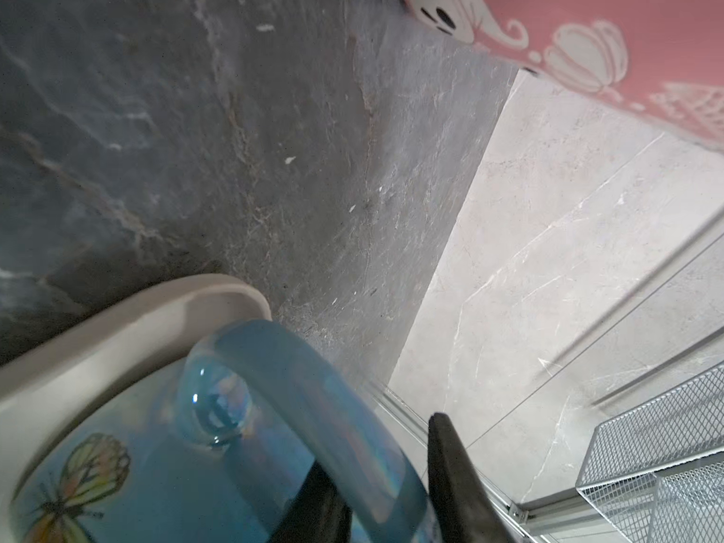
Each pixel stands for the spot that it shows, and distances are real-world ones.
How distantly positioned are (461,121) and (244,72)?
0.182 meters

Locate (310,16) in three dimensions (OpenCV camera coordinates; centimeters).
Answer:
(-1.5, -7.0, 9.1)

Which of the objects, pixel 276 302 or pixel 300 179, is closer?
pixel 300 179

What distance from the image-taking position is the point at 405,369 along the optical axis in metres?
0.747

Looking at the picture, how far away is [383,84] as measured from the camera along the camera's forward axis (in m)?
0.132

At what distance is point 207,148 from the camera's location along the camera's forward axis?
91mm

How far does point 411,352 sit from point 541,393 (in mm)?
266

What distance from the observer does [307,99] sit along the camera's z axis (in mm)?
107

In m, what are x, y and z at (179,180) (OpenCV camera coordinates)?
(-0.049, -0.023, 0.090)

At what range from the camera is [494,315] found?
478mm

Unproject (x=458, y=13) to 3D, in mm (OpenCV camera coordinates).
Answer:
(31, -76, 93)

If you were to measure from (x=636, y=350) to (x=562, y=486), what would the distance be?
1.246 ft

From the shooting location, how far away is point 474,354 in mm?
556

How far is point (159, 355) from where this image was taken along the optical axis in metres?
0.101

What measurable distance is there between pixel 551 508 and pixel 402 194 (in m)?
0.744

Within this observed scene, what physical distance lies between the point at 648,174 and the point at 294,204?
33.1cm

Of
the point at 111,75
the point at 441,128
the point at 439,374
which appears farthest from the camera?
the point at 439,374

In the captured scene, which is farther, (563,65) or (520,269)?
(520,269)

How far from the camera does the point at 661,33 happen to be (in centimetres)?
6.0

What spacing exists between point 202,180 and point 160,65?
1.14 inches

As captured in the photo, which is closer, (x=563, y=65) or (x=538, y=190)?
(x=563, y=65)

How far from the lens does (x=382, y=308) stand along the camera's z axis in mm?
332

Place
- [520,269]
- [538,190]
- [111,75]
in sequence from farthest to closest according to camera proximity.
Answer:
1. [520,269]
2. [538,190]
3. [111,75]
